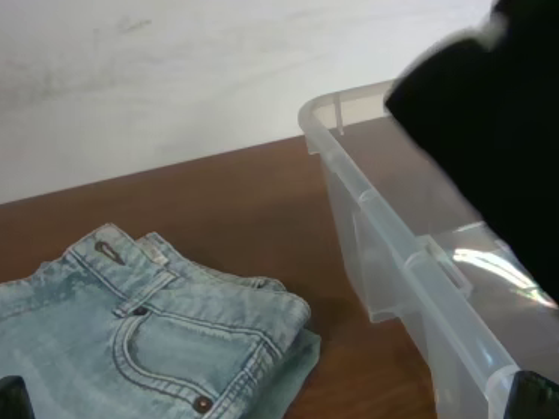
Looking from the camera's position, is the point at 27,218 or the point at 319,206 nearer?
the point at 319,206

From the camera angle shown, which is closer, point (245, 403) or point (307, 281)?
point (245, 403)

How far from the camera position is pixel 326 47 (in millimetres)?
596

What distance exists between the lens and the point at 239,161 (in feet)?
1.990

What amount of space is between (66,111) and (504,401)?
1.891 feet

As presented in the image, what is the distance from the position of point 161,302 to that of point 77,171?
1.149ft

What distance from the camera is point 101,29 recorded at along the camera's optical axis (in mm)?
546

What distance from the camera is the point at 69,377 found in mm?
281

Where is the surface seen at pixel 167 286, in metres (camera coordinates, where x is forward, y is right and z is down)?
(0.349, -0.081, 0.055)

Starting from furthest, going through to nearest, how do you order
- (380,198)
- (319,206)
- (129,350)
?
(319,206) > (129,350) > (380,198)

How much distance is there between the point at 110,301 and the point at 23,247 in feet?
0.774

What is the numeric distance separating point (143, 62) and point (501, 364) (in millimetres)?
532

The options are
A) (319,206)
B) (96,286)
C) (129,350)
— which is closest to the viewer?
(129,350)

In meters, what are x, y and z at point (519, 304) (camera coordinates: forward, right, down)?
(0.328, 0.162, 0.064)

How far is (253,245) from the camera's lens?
17.53 inches

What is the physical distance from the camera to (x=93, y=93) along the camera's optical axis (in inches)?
22.71

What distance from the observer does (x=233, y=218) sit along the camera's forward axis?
49.1 cm

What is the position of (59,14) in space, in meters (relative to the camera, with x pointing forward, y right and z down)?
(0.532, -0.239, -0.212)

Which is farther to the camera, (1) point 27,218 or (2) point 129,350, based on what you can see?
(1) point 27,218

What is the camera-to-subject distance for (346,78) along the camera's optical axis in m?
0.618

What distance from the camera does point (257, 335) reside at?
277mm

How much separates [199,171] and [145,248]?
9.22 inches

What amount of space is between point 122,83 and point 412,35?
35.5 cm
